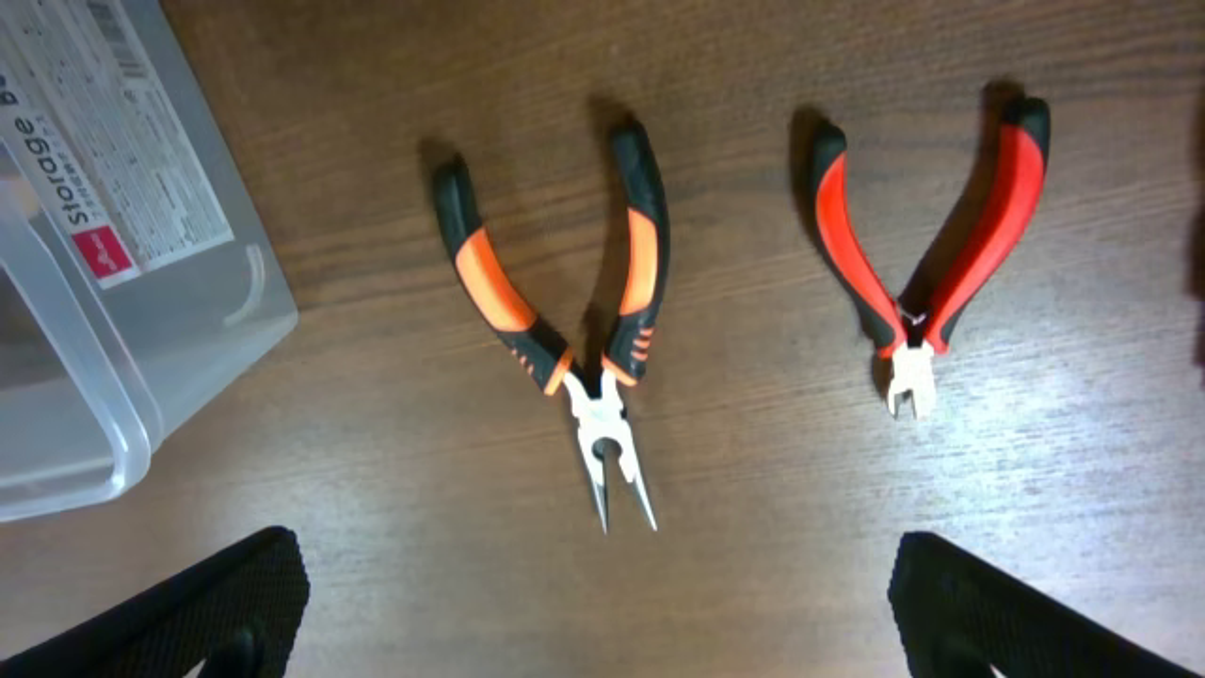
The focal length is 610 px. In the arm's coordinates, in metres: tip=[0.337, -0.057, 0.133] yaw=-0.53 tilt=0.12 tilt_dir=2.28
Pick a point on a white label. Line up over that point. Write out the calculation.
White label: pixel (78, 68)
Going straight down, the gripper lands at: (640, 299)
Offset right in the image ≈ -0.158 m
Offset up in the image ≈ 0.073 m
Image right, in the arm's axes = (cos(yaw), sin(yaw)) = (cos(-0.53), sin(-0.53)) = (0.863, -0.506)
Image up, in the arm's axes = (-sin(yaw), cos(yaw)) = (0.506, 0.863)
Move = offset right * image right + offset up * image up = -0.158 * (0.863, -0.506) + 0.073 * (0.506, 0.863) = (-0.099, 0.143) m
Target = tip + move = (0.337, -0.057) + (-0.099, 0.143) = (0.238, 0.086) m
Length of the move = sqrt((-0.099)^2 + 0.143^2) = 0.174 m
Lined up before moving (within 0.02 m)? 0.174 >= 0.02, so no
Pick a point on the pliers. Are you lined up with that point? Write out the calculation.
Pliers: pixel (537, 345)
Going straight down, the gripper lands at: (640, 299)
Offset right in the image ≈ -0.037 m
Offset up in the image ≈ -0.020 m
Image right, in the arm's axes = (cos(yaw), sin(yaw)) = (cos(-0.53), sin(-0.53)) = (0.863, -0.506)
Image up, in the arm's axes = (-sin(yaw), cos(yaw)) = (0.506, 0.863)
Move = offset right * image right + offset up * image up = -0.037 * (0.863, -0.506) + (-0.020) * (0.506, 0.863) = (-0.042, 0.001) m
Target = tip + move = (0.337, -0.057) + (-0.042, 0.001) = (0.295, -0.056) m
Length of the move = sqrt((-0.042)^2 + 0.001^2) = 0.042 m
Lined up (within 0.02 m)? 0.042 >= 0.02, so no
